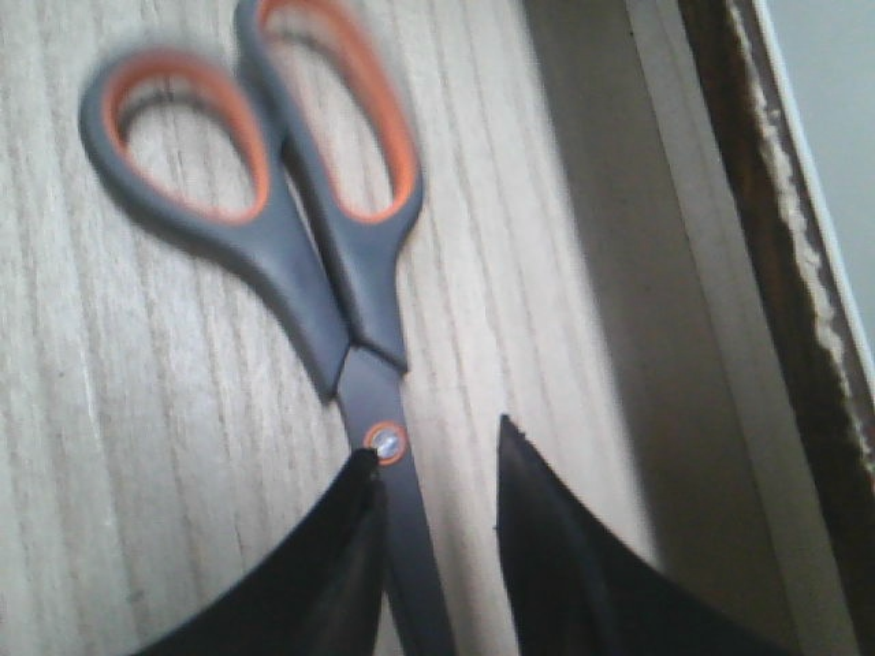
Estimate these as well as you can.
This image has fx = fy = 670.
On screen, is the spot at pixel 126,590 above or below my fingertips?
below
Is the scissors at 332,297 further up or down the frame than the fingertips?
up
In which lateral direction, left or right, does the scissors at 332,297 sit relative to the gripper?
left
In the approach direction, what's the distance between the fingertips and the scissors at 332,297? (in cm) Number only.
7.5
